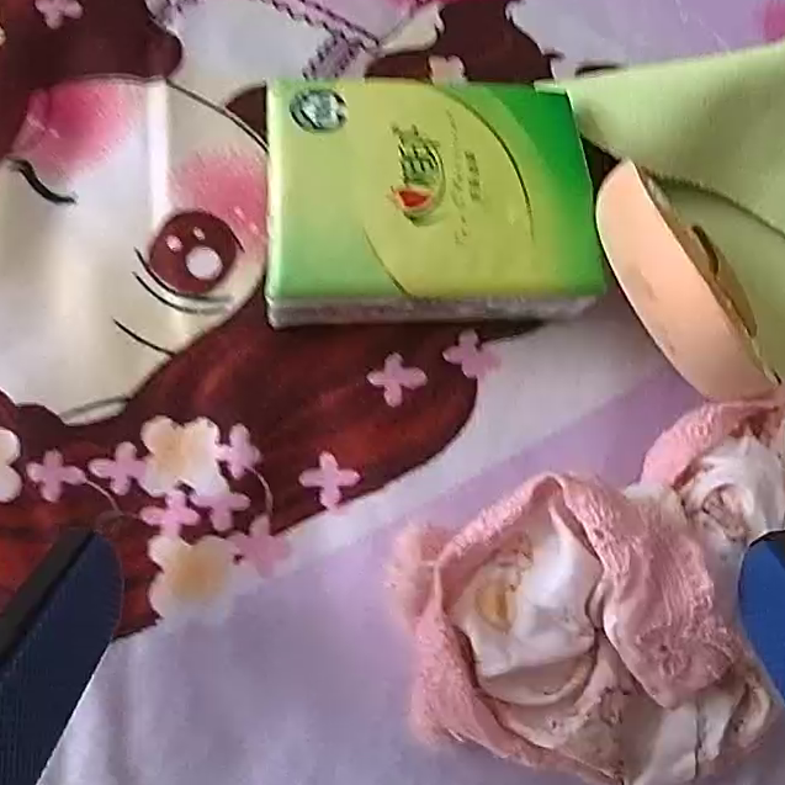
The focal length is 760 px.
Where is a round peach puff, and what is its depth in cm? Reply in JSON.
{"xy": [664, 279], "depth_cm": 12.8}
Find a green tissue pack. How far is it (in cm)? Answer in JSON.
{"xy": [430, 205], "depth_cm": 13.9}
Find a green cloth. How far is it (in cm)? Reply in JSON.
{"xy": [775, 168], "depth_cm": 15.4}
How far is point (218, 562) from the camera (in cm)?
13.1
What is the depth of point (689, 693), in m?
0.114
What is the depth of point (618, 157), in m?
0.161
